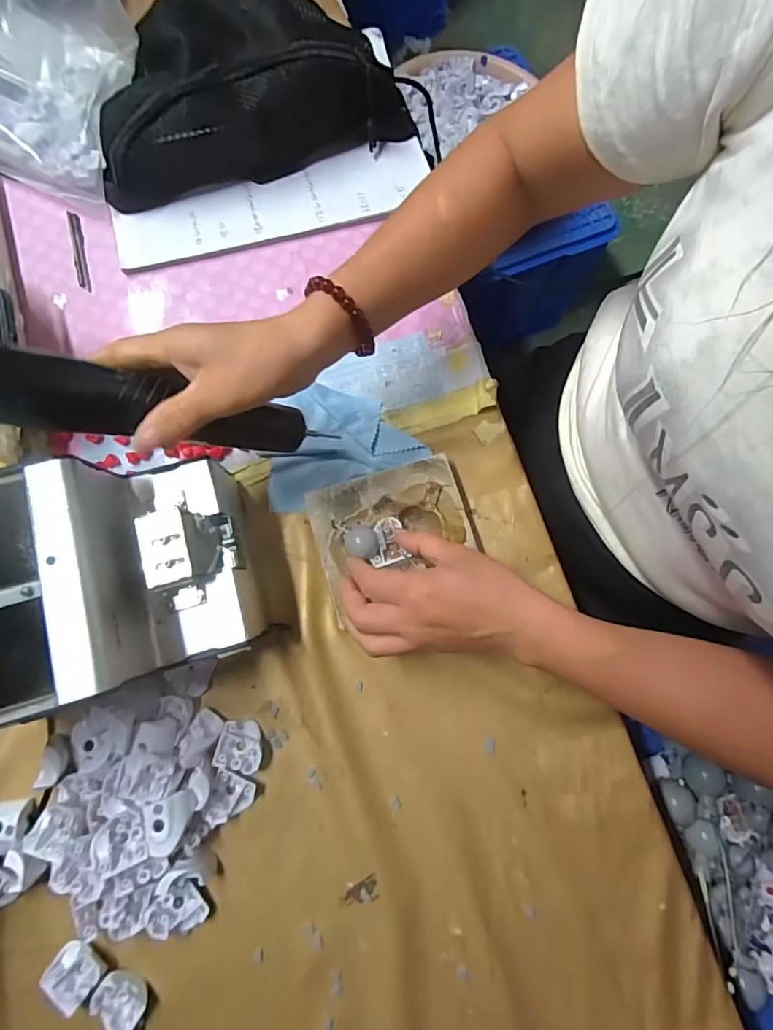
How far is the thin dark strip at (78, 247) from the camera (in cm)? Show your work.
Opposite edges: (73, 212), (85, 290)
Real size ≈ 7.0 cm
Apparent size = √((85 − 73)² + (290 − 212)²) = 79 px
Focal length ≈ 510 px
Depth = focal length × real size / apparent size = 510 × 7.0 / 79 = 45.2 cm
